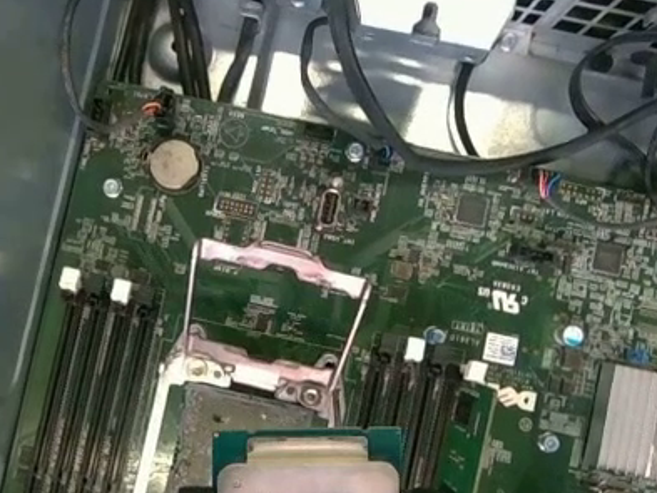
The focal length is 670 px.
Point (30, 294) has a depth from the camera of 0.251 meters.
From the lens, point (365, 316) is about 0.271 meters away.
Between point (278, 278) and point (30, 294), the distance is 0.098 meters.
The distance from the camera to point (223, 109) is 0.273 meters.
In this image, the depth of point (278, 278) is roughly 0.269 meters.
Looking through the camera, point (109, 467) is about 0.255 meters away.
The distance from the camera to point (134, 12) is 0.287 meters.
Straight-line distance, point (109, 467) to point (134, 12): 0.194 meters.
